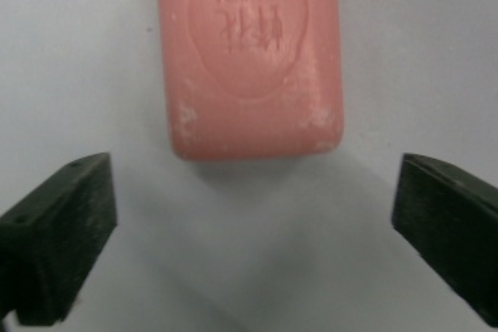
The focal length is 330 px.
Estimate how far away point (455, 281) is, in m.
0.072
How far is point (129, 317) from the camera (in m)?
0.130
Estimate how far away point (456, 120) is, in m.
0.114
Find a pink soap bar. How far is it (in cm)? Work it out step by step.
Location: (254, 63)
Opposite edges: (165, 68), (340, 58)
Size in the image = √((340 − 165)² + (68 − 58)²) = 175 px
True size ≈ 4.9 cm
Distance = focal length × true size / size in the image = 330 × 4.9 / 175 = 9.2 cm
